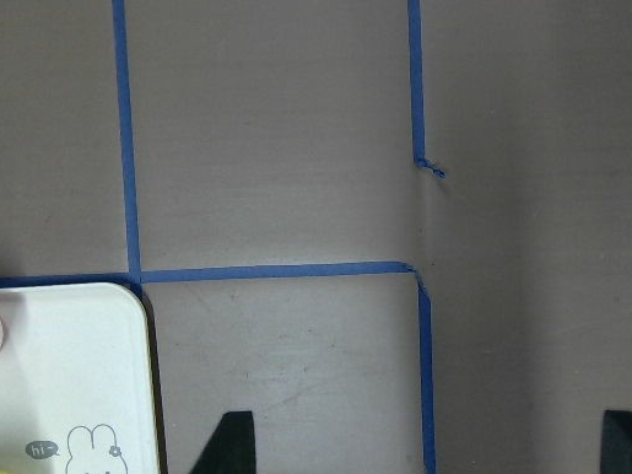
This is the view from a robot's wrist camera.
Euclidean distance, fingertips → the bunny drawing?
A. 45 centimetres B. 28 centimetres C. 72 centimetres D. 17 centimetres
A
